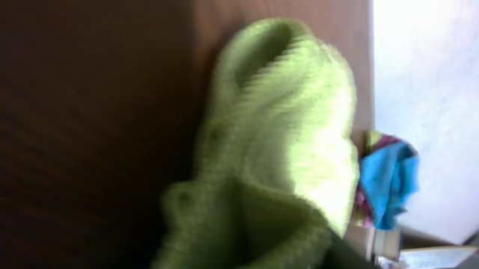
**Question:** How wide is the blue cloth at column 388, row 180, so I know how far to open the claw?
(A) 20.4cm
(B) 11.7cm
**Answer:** (B)

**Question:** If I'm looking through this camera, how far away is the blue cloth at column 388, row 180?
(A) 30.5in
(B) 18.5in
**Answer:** (B)

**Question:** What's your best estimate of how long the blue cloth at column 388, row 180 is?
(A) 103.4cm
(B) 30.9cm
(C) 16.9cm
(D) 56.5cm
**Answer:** (C)

